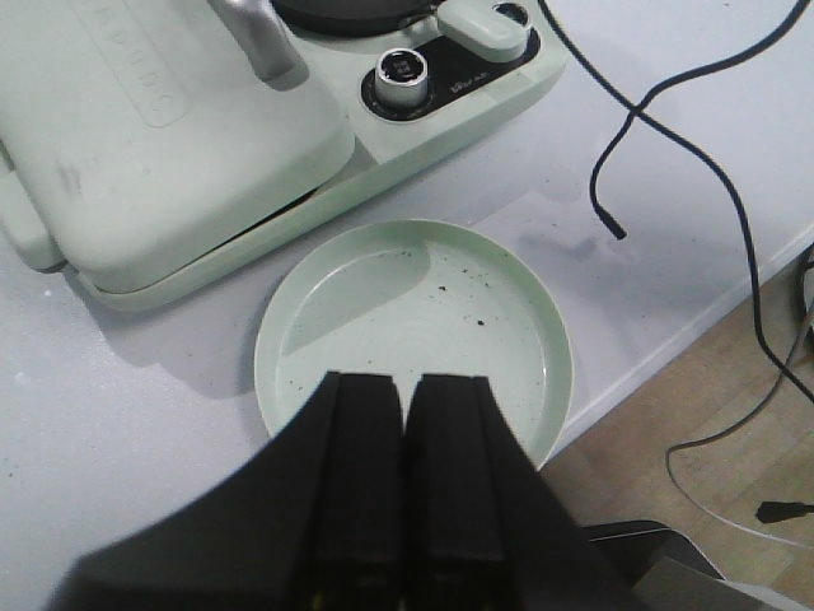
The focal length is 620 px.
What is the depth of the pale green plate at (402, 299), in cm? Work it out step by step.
Physical size ≈ 18.3 cm
Edge pixels: (264, 319), (569, 352)
Size in pixels = sqrt((569 - 264)^2 + (352 - 319)^2) = 307 px
Depth = focal length * physical size / size in pixels = 620 * 18.3 / 307 = 37.0 cm
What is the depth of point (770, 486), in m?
1.130
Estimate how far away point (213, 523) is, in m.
0.070
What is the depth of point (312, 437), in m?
0.089
